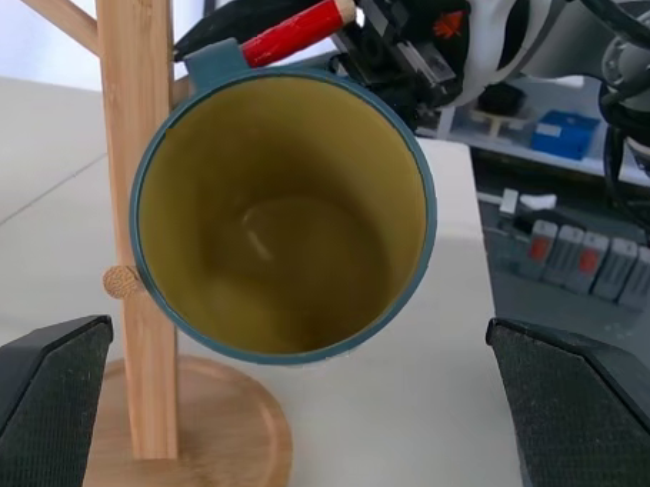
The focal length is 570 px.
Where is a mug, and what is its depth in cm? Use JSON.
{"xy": [285, 217], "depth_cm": 19.1}
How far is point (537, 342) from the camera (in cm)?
8.8
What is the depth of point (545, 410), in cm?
8.3
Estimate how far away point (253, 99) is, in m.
0.149
